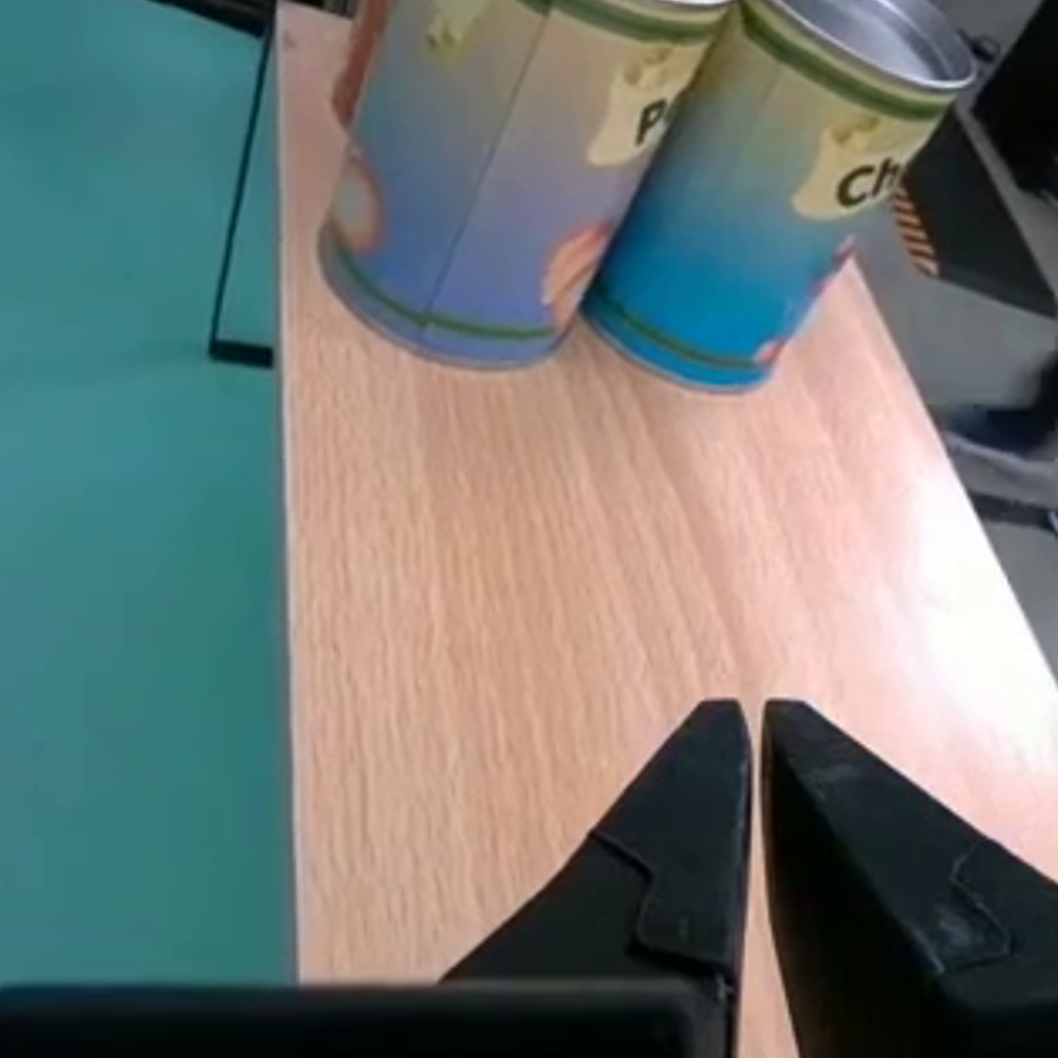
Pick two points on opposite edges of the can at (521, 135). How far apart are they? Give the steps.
True span ≈ 6.1 cm
Endpoints: (371, 59), (632, 191)
Apparent span = √((632 - 371)² + (191 - 59)²) = 292 px
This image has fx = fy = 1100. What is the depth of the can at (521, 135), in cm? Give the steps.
Depth = focal length · true span / apparent span = 1100 · 6.1 / 292 = 23.0 cm
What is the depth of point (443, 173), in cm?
23.3
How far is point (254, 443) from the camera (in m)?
0.41
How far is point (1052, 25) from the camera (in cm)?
332.0
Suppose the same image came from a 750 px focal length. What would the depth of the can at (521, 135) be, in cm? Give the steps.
Depth = focal length · true span / apparent span = 750 · 6.1 / 292 = 15.7 cm
